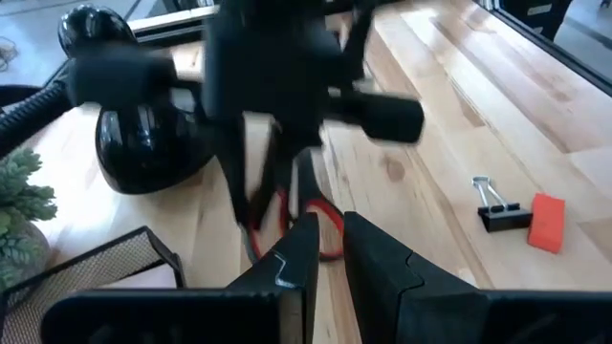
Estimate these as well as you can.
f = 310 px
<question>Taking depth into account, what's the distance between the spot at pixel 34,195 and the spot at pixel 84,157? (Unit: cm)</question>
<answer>Straight-line distance, the spot at pixel 34,195 to the spot at pixel 84,157: 14.7 centimeters.</answer>
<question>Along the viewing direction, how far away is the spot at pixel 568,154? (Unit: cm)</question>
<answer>The distance between the camera and the spot at pixel 568,154 comes out to 29.3 centimeters.</answer>
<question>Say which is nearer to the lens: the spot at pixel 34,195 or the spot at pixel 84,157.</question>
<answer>Comparing the spot at pixel 34,195 with the spot at pixel 84,157, the nearer to the camera is the spot at pixel 34,195.</answer>
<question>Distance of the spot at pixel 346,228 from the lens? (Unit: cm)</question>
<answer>In camera coordinates, the spot at pixel 346,228 has a depth of 9.4 centimeters.</answer>
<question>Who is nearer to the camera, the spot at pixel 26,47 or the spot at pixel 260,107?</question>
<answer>Out of the spot at pixel 26,47 and the spot at pixel 260,107, closest to the camera is the spot at pixel 260,107.</answer>
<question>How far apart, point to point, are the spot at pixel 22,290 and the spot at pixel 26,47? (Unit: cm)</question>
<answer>Straight-line distance, the spot at pixel 22,290 to the spot at pixel 26,47: 414.5 centimeters.</answer>
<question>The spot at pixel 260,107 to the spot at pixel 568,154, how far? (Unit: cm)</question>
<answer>From the spot at pixel 260,107 to the spot at pixel 568,154 it is 30.2 centimeters.</answer>
